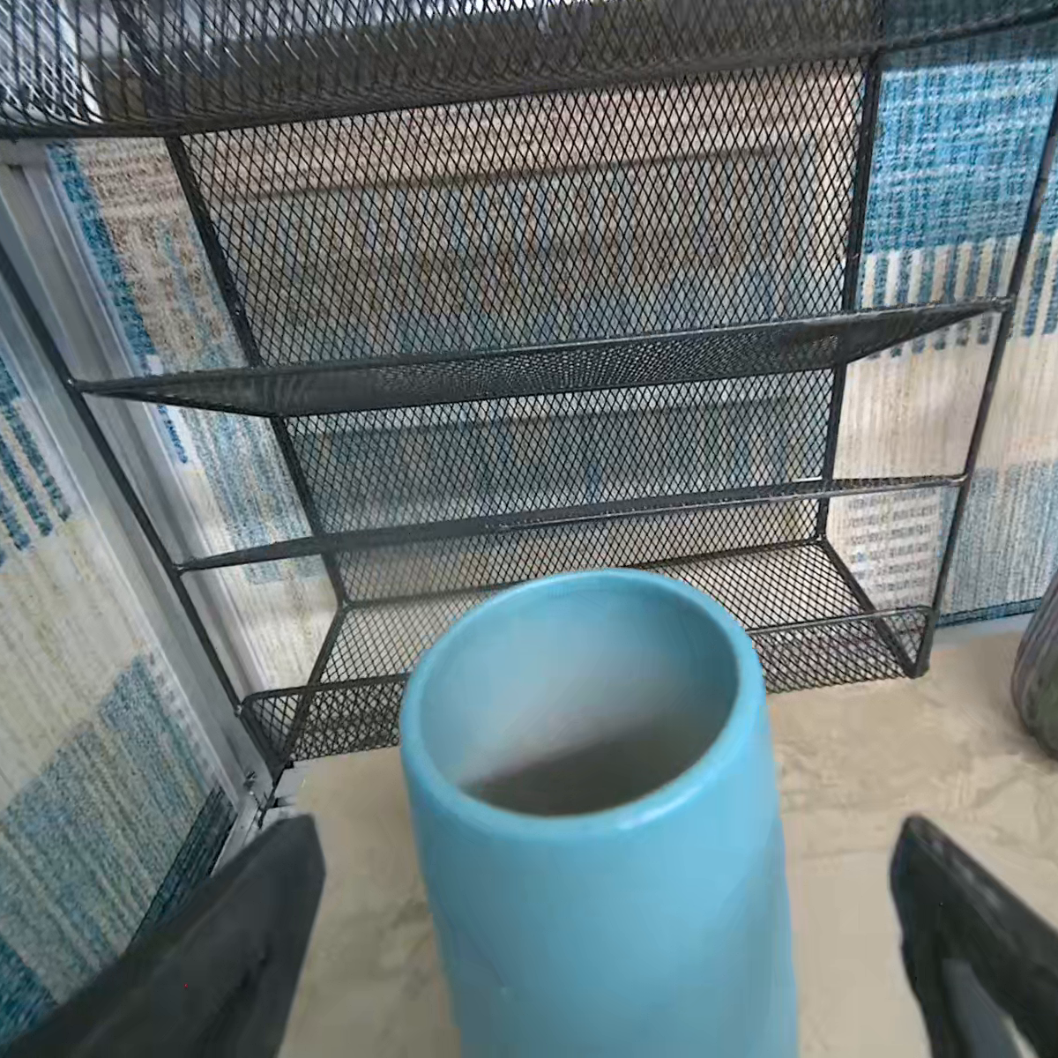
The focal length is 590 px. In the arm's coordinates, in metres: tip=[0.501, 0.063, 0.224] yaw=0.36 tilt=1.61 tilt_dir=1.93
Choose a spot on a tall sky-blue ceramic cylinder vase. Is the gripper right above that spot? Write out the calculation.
Tall sky-blue ceramic cylinder vase: at (602, 926)
Where the gripper would land: (594, 854)
Offset right in the image ≈ 0.000 m
Offset up in the image ≈ -0.006 m
Image right, in the arm's axes = (cos(yaw), sin(yaw)) = (cos(0.36), sin(0.36)) = (0.936, 0.352)
Image up, in the arm's axes = (-sin(yaw), cos(yaw)) = (-0.352, 0.936)
Move = offset right × image right + offset up × image up = 0.000 × (0.936, 0.352) + (-0.006) × (-0.352, 0.936) = (0.002, -0.006) m
Target = tip + move = (0.501, 0.063) + (0.002, -0.006) = (0.503, 0.057) m
Length of the move = √(0.002² + (-0.006)²) = 0.006 m
Lined up (within 0.02 m)? 0.006 < 0.02, so yes
